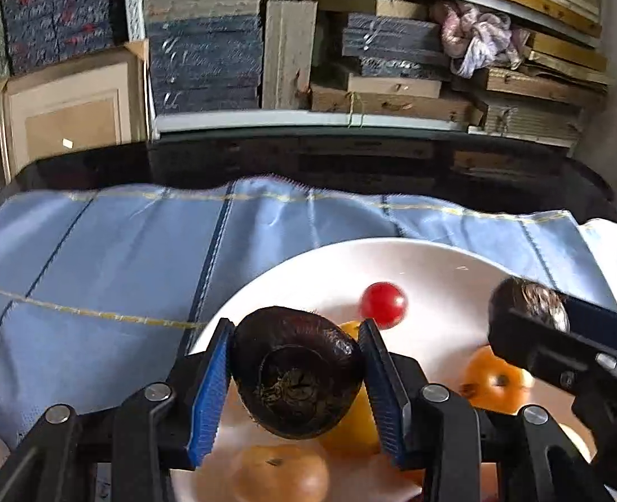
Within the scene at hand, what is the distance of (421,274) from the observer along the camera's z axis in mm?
242

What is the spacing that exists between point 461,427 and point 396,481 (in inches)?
4.72

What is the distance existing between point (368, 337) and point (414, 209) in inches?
10.24

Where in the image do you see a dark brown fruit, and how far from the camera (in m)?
(296, 374), 0.104 m

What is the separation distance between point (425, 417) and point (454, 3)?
1408 millimetres

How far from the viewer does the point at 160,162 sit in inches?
16.05

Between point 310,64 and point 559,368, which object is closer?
point 559,368

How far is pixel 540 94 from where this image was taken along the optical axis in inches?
39.72

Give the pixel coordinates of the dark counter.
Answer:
[353, 165]

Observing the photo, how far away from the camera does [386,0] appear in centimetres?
93.6

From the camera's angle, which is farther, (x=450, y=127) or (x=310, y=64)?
(x=450, y=127)

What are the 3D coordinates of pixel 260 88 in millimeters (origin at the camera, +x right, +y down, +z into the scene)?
(-164, -566, 1109)

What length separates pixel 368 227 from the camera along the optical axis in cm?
31.5

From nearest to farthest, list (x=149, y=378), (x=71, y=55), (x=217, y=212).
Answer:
1. (x=149, y=378)
2. (x=217, y=212)
3. (x=71, y=55)

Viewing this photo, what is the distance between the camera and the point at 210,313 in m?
0.24

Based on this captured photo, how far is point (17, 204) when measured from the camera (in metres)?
0.32

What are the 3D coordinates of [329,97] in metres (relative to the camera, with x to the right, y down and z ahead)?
(0.074, -0.531, 1.121)

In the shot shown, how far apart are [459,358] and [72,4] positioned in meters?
1.46

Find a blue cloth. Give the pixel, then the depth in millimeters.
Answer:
[99,250], 281 millimeters

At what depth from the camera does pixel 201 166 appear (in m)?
0.40
